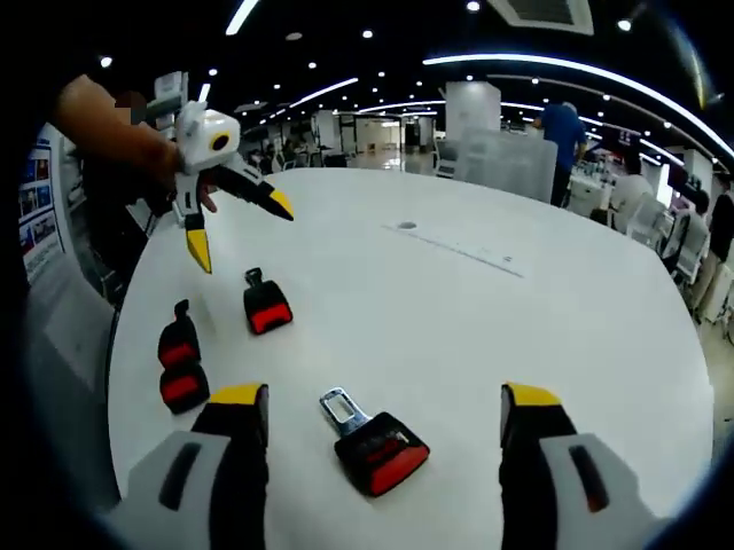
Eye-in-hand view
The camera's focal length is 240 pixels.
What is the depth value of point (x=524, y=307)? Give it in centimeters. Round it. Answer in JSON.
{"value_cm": 26}
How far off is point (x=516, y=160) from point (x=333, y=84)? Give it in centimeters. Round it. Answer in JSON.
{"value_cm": 607}
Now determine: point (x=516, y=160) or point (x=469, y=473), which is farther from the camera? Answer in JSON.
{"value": "point (x=516, y=160)"}
